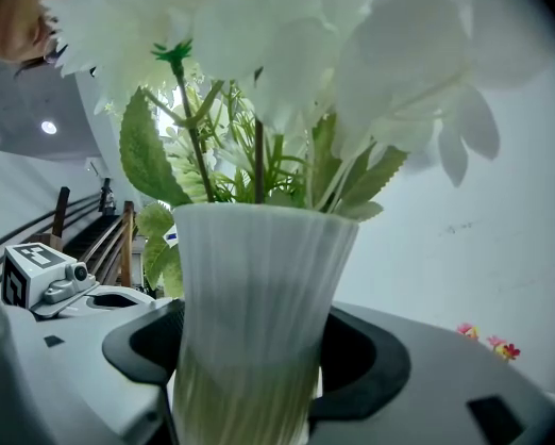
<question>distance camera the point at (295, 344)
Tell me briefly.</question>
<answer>The camera depth at the point at (295, 344) is 2.9 in.</answer>
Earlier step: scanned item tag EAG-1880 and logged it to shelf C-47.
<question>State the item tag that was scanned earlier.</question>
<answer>EAG-1880</answer>
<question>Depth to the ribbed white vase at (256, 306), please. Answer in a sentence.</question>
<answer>The ribbed white vase at (256, 306) sits 2.7 in from the camera.</answer>
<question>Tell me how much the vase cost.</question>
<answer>The photo can't show what the vase cost.</answer>
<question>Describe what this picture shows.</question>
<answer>A ribbed white vase of white artificial-looking flowers and green leaves sits between dark gripper jaws, with a staircase railing on the left and a pale wall on the right.</answer>
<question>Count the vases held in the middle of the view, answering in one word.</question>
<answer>One</answer>
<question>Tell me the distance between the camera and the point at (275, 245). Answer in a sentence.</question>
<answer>The z-distance from the camera to the point at (275, 245) is 2.6 in.</answer>
